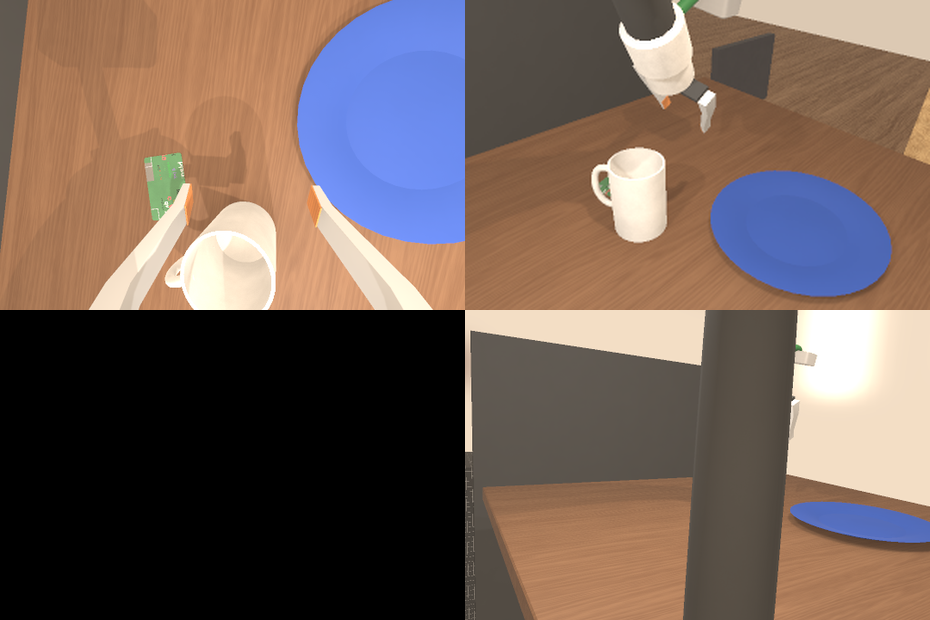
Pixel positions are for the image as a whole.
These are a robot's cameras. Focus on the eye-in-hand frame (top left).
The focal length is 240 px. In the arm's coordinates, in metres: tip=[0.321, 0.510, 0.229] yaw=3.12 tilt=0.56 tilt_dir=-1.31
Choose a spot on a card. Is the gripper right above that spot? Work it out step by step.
Card: pixel (164, 182)
Where the gripper would land: (264, 170)
Gap right in the picture ≈ -0.133 m
Gap up in the picture ≈ -0.020 m
Picture right, in the arm's axes = (cos(yaw), sin(yaw)) = (cos(3.12), sin(3.12)) = (-1.000, 0.022)
Picture up, in the arm's axes = (-sin(yaw), cos(yaw)) = (-0.022, -1.000)
Move = gap right × picture right + gap up × picture up = -0.133 × (-1.000, 0.022) + (-0.020) × (-0.022, -1.000) = (0.133, 0.017) m
Target = tip + move = (0.321, 0.510) + (0.133, 0.017) = (0.454, 0.527) m
Distance to move = √(0.133² + 0.017²) = 0.134 m
Lined up (within 0.02 m)? 0.134 ≥ 0.02, so no
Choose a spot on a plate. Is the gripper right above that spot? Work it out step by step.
Plate: pixel (413, 120)
Where the gripper would land: (264, 170)
Gap right in the picture ≈ 0.162 m
Gap up in the picture ≈ 0.062 m
Picture right, in the arm's axes = (cos(yaw), sin(yaw)) = (cos(3.12), sin(3.12)) = (-1.000, 0.022)
Picture up, in the arm's axes = (-sin(yaw), cos(yaw)) = (-0.022, -1.000)
Move = gap right × picture right + gap up × picture up = 0.162 × (-1.000, 0.022) + 0.062 × (-0.022, -1.000) = (-0.163, -0.058) m
Target = tip + move = (0.321, 0.510) + (-0.163, -0.058) = (0.158, 0.452) m
Distance to move = √((-0.163)² + (-0.058)²) = 0.173 m
Lined up (within 0.02 m)? 0.173 ≥ 0.02, so no
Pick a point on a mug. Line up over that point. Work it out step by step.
Mug: pixel (230, 262)
Where the gripper would land: (264, 170)
Gap right in the picture ≈ -0.039 m
Gap up in the picture ≈ -0.112 m
Picture right, in the arm's axes = (cos(yaw), sin(yaw)) = (cos(3.12), sin(3.12)) = (-1.000, 0.022)
Picture up, in the arm's axes = (-sin(yaw), cos(yaw)) = (-0.022, -1.000)
Move = gap right × picture right + gap up × picture up = -0.039 × (-1.000, 0.022) + (-0.112) × (-0.022, -1.000) = (0.041, 0.111) m
Target = tip + move = (0.321, 0.510) + (0.041, 0.111) = (0.362, 0.621) m
Distance to move = √(0.041² + 0.111²) = 0.118 m
Lined up before moving (within 0.02 m)? 0.118 ≥ 0.02, so no
